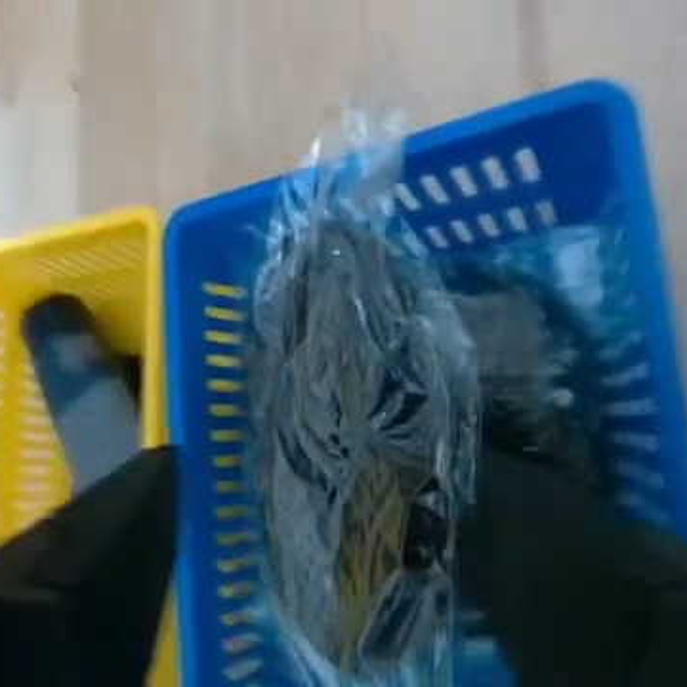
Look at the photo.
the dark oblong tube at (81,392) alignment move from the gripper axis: left by 70 millimetres, down by 31 millimetres
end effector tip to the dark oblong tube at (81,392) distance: 126 millimetres
